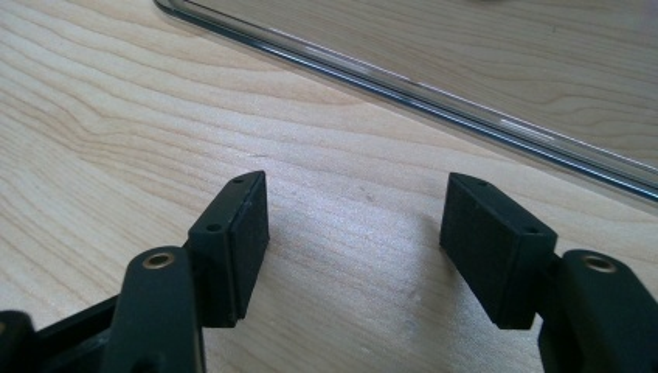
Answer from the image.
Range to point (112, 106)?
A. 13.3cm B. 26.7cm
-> A
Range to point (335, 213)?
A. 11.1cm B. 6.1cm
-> A
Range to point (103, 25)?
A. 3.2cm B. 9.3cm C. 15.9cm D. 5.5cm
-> C
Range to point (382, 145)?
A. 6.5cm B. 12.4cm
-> B
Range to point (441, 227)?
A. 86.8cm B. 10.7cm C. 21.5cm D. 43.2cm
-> B
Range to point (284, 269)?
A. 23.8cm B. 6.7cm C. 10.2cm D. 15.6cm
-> C
